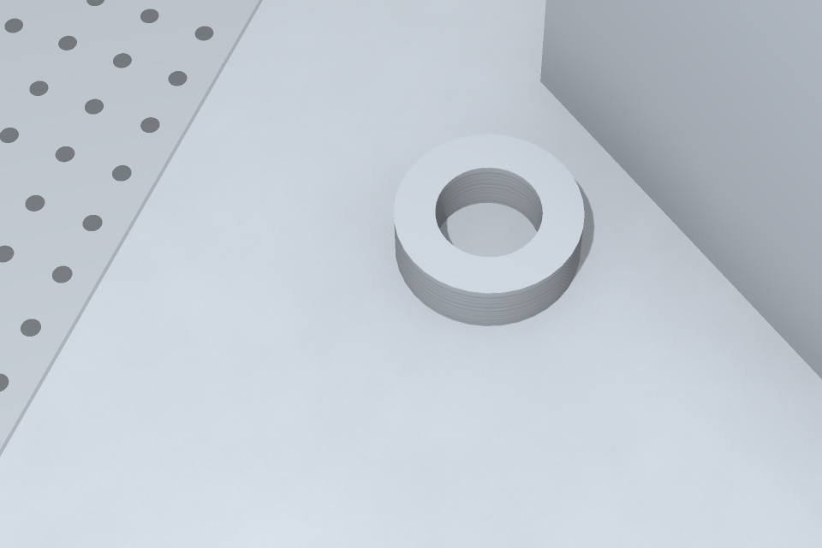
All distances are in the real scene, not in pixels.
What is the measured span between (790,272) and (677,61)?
6.8 cm

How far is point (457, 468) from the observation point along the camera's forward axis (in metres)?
0.534

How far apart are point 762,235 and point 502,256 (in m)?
0.075

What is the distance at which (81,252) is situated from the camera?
149.0 cm

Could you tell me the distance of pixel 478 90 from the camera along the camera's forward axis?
1.984 feet

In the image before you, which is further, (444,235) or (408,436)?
(444,235)

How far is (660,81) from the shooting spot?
536 millimetres

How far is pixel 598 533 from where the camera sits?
52.3 centimetres

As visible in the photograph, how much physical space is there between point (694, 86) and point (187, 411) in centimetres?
17.3

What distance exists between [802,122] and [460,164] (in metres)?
0.121

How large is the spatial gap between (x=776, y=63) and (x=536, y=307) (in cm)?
11.5

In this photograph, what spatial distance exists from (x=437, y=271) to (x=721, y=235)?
0.280ft

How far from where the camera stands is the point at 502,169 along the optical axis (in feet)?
1.854

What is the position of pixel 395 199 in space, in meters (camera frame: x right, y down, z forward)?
(-0.005, -0.022, 0.560)

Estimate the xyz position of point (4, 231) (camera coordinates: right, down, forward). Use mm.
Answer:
(-326, -34, 1501)

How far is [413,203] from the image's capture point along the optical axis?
55.9cm

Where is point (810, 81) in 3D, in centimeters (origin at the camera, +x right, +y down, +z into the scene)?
(10.0, -4.8, 46.9)

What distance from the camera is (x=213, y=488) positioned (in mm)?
532

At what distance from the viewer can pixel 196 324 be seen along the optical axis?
56.0cm
